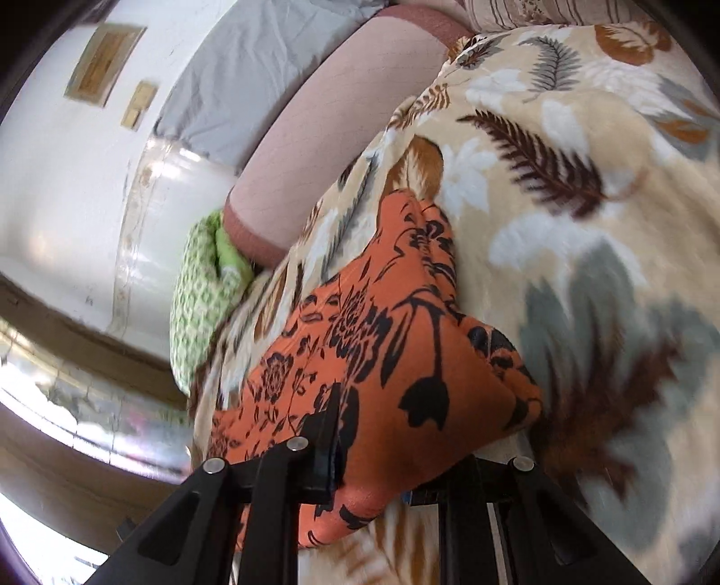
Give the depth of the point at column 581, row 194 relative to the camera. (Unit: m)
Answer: 0.12 m
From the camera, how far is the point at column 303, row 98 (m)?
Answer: 0.46 m
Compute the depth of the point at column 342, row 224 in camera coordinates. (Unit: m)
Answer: 0.40 m
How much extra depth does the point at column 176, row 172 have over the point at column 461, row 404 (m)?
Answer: 0.60 m
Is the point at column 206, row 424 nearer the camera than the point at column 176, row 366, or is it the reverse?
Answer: The point at column 206, row 424
